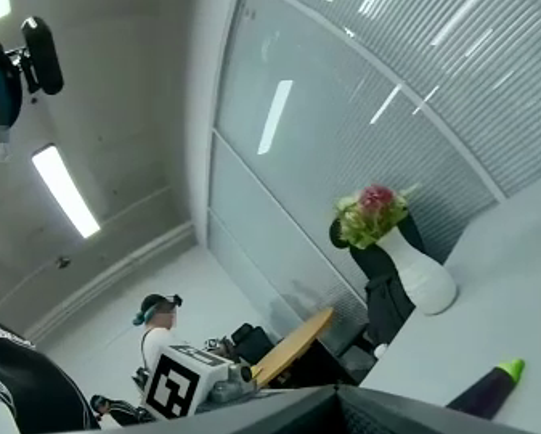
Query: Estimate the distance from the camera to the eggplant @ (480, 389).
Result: 13.8 centimeters
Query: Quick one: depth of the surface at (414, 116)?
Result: 80.7 centimeters
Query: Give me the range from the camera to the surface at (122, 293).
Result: 340.9 centimeters
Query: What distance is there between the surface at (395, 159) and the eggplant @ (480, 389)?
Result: 96.5 centimeters
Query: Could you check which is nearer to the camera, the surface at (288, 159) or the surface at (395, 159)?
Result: the surface at (395, 159)
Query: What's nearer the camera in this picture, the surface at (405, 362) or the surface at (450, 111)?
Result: the surface at (405, 362)
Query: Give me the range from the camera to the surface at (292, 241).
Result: 185.8 centimeters
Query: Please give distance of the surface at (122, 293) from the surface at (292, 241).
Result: 295.8 centimeters
